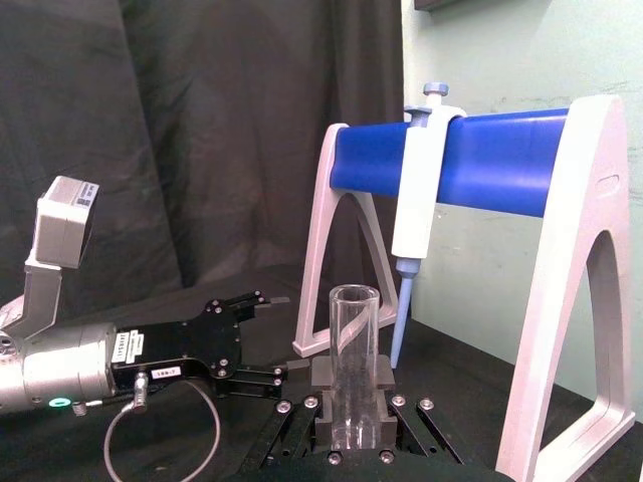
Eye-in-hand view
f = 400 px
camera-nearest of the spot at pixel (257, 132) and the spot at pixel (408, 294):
the spot at pixel (408, 294)
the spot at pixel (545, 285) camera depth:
0.240m
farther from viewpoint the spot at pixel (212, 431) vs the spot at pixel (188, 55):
the spot at pixel (188, 55)
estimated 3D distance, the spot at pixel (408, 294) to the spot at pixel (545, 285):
0.113m
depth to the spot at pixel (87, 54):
0.581m
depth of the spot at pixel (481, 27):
0.667m
